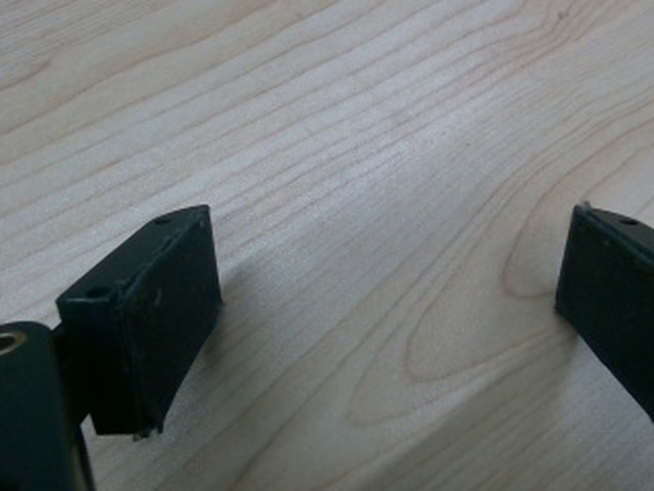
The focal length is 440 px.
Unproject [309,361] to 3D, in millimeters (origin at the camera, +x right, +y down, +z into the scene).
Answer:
(-4, 26, 101)

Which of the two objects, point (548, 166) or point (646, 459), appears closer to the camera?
point (646, 459)

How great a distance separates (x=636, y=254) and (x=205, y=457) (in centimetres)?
9.4

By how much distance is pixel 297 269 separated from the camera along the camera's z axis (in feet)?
0.36

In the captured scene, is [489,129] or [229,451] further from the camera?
[489,129]

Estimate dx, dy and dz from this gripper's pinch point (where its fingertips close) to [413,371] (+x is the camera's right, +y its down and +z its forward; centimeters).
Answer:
(0.1, 2.2, -1.2)

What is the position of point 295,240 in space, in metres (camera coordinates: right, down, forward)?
(-0.008, -0.001, 0.111)

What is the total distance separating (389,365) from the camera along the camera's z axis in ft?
0.33

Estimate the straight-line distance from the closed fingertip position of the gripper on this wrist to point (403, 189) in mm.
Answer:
21

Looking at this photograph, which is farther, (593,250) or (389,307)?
(389,307)

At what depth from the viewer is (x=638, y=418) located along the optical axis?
9.4 centimetres

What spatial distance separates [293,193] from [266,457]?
2.45 inches

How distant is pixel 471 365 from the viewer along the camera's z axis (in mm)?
99

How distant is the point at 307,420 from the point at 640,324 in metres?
0.07

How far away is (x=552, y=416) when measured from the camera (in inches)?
3.73

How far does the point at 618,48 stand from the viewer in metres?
0.13

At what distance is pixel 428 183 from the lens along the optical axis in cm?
11.4

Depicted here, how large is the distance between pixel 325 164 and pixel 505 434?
7.8 centimetres

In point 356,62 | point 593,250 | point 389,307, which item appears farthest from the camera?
point 356,62

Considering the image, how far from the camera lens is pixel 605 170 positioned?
0.11m

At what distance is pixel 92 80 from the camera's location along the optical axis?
13.1cm

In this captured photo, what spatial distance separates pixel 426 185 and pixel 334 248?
2.9 centimetres

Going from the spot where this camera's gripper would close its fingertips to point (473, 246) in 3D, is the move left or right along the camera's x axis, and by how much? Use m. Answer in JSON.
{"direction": "right", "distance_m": 0.018}

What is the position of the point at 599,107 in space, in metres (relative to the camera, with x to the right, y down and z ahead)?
(0.077, -0.039, 0.119)

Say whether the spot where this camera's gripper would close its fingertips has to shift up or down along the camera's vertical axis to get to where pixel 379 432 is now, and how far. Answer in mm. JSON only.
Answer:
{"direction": "down", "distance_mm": 34}

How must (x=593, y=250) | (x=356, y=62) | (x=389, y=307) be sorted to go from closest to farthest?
(x=593, y=250) < (x=389, y=307) < (x=356, y=62)

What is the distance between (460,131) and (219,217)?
0.224 ft
